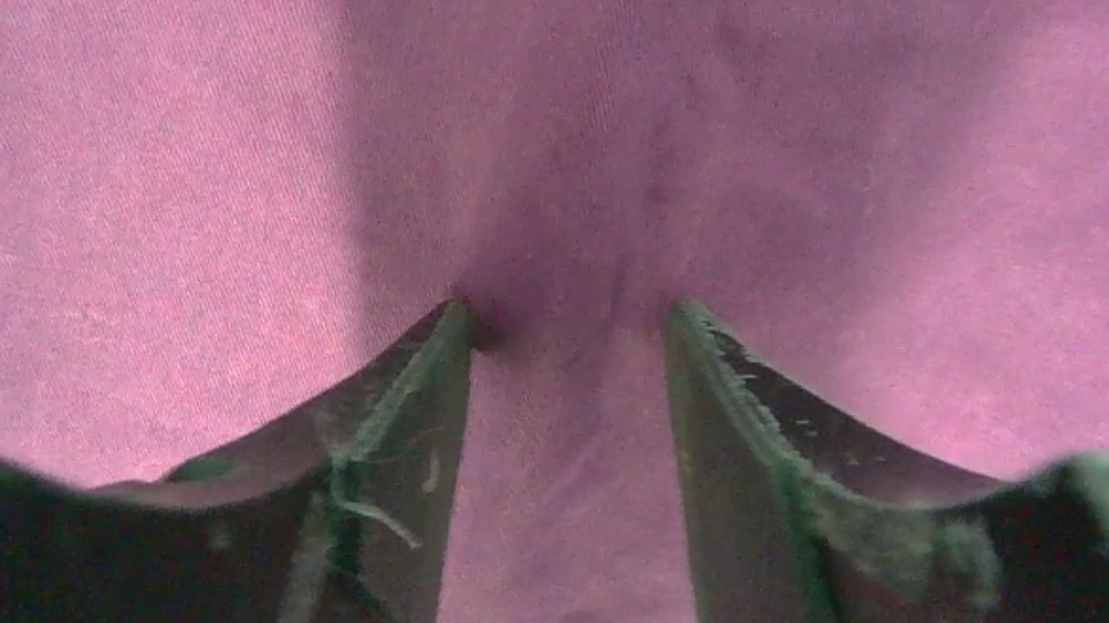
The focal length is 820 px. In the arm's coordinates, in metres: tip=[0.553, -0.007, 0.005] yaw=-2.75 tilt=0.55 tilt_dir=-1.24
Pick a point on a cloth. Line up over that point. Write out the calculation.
Cloth: at (282, 44)
Spot straight below the gripper: (566, 315)
Error right in the picture ≈ -0.045 m
Error up in the picture ≈ 0.050 m
Picture right, in the arm's axes = (cos(yaw), sin(yaw)) = (cos(-2.75), sin(-2.75)) = (-0.924, -0.382)
Picture up, in the arm's axes = (-sin(yaw), cos(yaw)) = (0.382, -0.924)
Move = error right × picture right + error up × picture up = -0.045 × (-0.924, -0.382) + 0.050 × (0.382, -0.924) = (0.061, -0.029) m
New position = tip + move = (0.553, -0.007) + (0.061, -0.029) = (0.614, -0.036) m
Length of the move = √(0.061² + (-0.029)²) = 0.068 m
Lined up before moving (within 0.02 m)? 0.068 ≥ 0.02, so no
